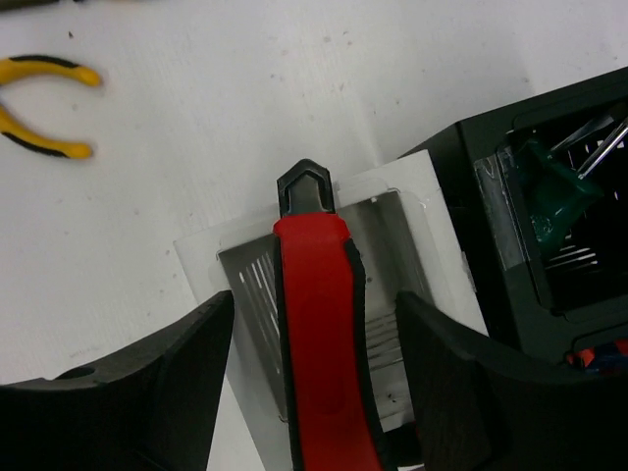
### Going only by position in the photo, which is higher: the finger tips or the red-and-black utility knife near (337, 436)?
the finger tips

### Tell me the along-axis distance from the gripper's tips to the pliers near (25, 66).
17.5 centimeters

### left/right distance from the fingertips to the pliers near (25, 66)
left 19.3 centimeters

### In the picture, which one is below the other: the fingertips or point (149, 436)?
point (149, 436)

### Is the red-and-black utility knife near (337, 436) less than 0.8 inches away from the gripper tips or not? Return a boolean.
false

